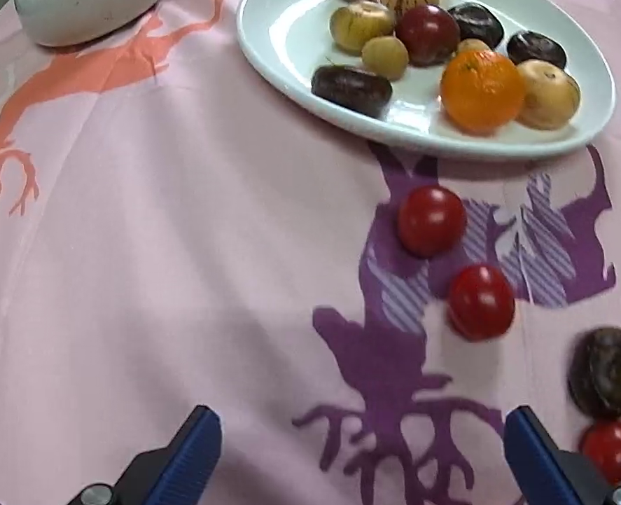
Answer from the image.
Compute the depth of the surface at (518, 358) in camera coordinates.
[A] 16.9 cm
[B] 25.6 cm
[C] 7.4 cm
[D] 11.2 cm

[A]

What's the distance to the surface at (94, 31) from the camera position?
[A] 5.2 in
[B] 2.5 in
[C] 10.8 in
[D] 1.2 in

[C]

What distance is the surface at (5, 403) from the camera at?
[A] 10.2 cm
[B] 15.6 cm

[B]

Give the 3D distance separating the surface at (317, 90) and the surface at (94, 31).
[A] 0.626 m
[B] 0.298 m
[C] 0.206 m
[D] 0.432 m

[C]

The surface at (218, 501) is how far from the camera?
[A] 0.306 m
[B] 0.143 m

[B]

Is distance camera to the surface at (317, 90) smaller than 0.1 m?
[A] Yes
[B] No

[B]

